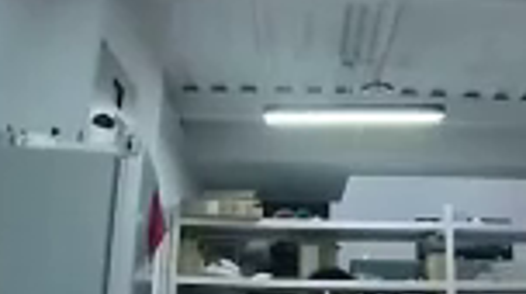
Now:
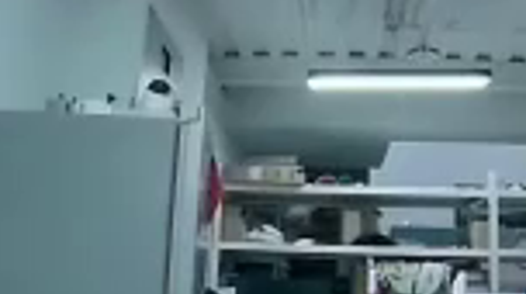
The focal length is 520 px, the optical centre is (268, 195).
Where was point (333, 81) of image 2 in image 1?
[291, 116]
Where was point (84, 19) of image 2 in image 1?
[36, 53]
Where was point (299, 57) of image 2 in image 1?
[257, 92]
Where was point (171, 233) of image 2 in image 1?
[109, 266]
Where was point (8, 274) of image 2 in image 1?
out of view
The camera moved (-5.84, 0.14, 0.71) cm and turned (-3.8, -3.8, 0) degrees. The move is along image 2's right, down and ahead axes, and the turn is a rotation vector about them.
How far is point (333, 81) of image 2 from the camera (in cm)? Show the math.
Same point in image 1: (291, 116)
Lens distortion: small
Corrected for the turn = (291, 116) rotated by (3.8, 3.8, 0) degrees = (326, 80)
Disparity in x = 326 − 333 = -7 px, too small to triangulate
Depth by eye ≈ 330.0 cm
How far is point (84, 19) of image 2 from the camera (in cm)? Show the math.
Same point in image 1: (36, 53)
Lens distortion: too large to triangulate
Depth by eye ≈ 180.9 cm
